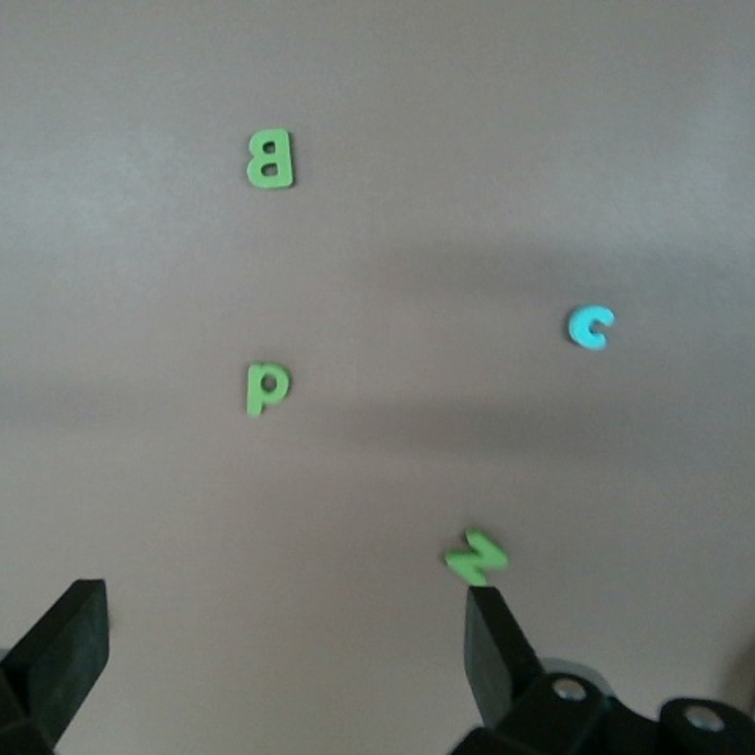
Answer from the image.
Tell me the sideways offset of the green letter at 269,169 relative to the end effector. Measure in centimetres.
2.3 centimetres to the left
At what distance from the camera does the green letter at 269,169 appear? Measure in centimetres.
35.3 centimetres
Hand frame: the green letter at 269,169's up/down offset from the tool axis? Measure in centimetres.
17.0 centimetres up
